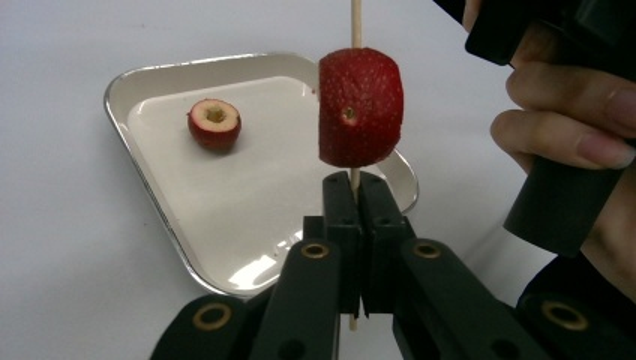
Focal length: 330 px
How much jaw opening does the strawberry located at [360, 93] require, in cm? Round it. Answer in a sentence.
A gripper closing on the strawberry located at [360, 93] needs an opening of about 2 cm.
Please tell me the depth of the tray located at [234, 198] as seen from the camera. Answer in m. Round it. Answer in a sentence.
In camera coordinates, the tray located at [234, 198] has a depth of 0.18 m.
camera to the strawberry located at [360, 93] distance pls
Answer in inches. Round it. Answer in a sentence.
The strawberry located at [360, 93] lies at roughly 3 in from the camera.
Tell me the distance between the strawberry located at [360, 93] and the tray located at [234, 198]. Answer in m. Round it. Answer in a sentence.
distance from the strawberry located at [360, 93] to the tray located at [234, 198] is roughly 0.12 m
